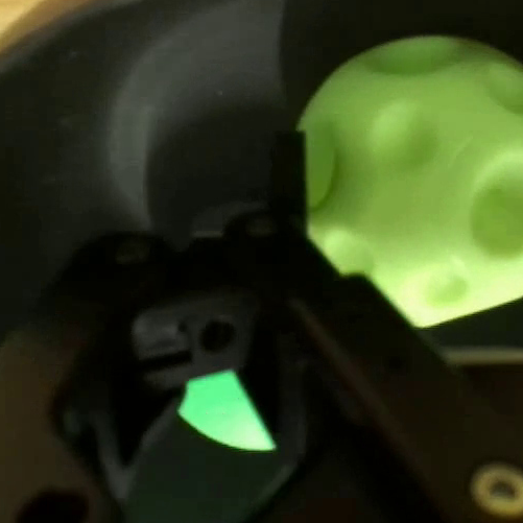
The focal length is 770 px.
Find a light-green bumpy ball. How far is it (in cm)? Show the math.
Location: (438, 177)
Endpoints: (427, 36), (453, 320)
Apparent size = sqrt((453 - 427)^2 + (320 - 36)^2) = 285 px
Actual size: about 5.9 cm
Distance = focal length * actual size / apparent size = 770 * 5.9 / 285 = 15.9 cm
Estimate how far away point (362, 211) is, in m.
0.15
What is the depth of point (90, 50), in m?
0.17
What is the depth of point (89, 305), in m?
0.10
